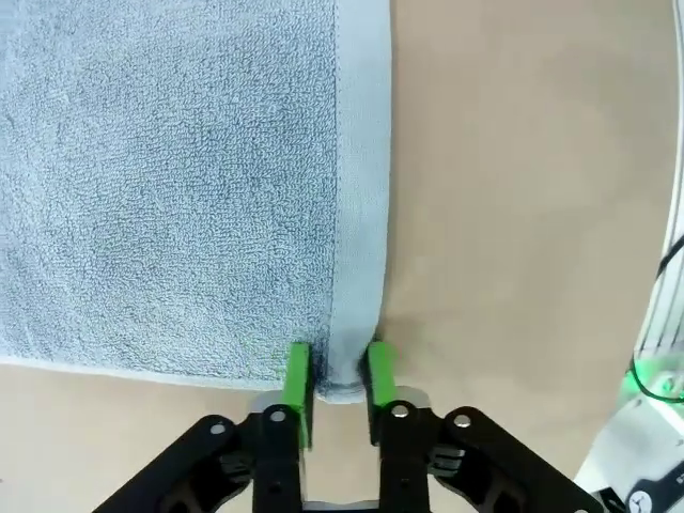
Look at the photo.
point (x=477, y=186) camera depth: 0.13 metres.
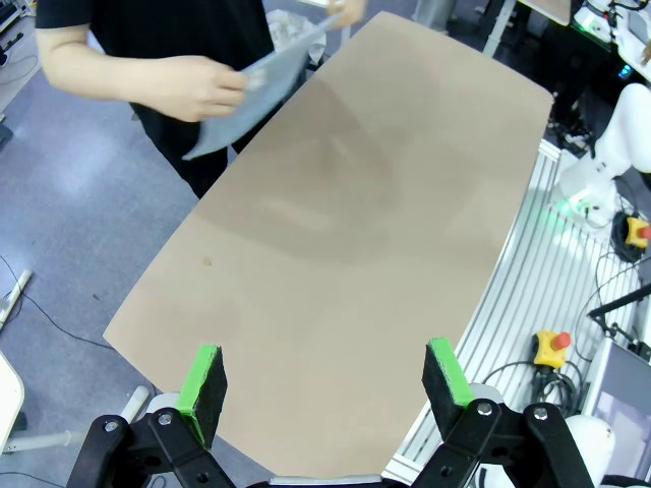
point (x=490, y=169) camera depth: 0.79 metres.
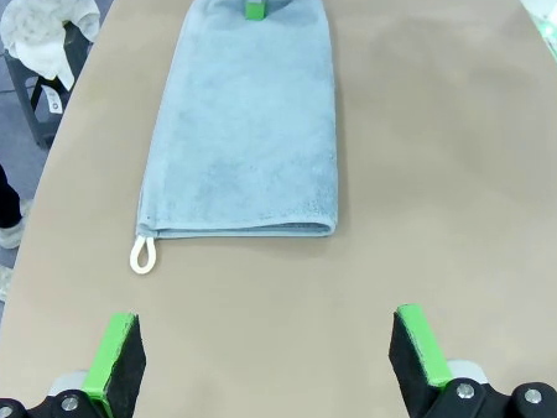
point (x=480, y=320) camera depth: 0.33 metres.
